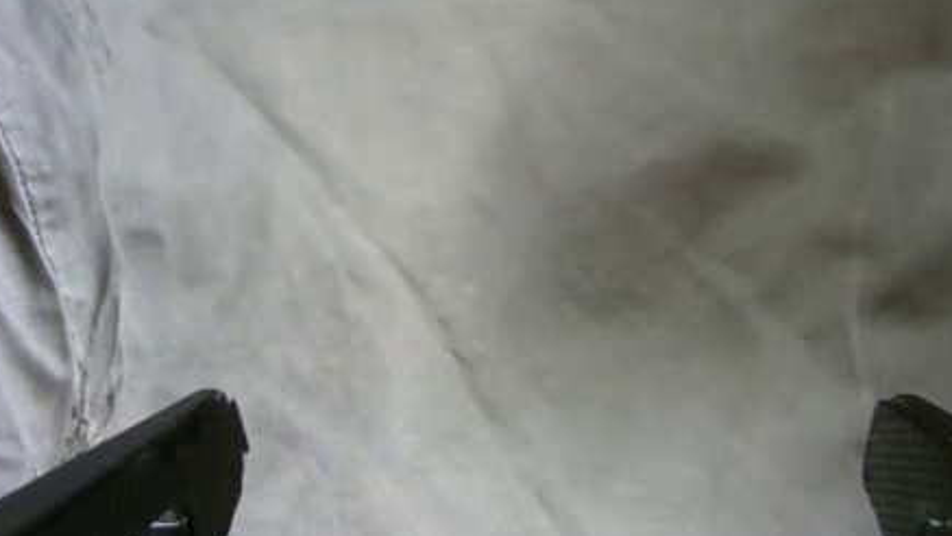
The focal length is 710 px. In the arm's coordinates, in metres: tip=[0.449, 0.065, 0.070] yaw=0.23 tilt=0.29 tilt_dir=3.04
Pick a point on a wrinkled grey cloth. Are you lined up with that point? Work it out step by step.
Wrinkled grey cloth: pixel (567, 129)
Spot straight below the gripper: (645, 216)
Error right in the picture ≈ -0.018 m
Error up in the picture ≈ 0.020 m
Picture right, in the arm's axes = (cos(yaw), sin(yaw)) = (cos(0.23), sin(0.23)) = (0.974, 0.228)
Picture up, in the arm's axes = (-sin(yaw), cos(yaw)) = (-0.228, 0.974)
Move = error right × picture right + error up × picture up = -0.018 × (0.974, 0.228) + 0.020 × (-0.228, 0.974) = (-0.022, 0.015) m
Target = tip + move = (0.449, 0.065) + (-0.022, 0.015) = (0.427, 0.080) m
Distance to move = √((-0.022)² + 0.015²) = 0.027 m
Lined up (within 0.02 m)? 0.027 ≥ 0.02, so no
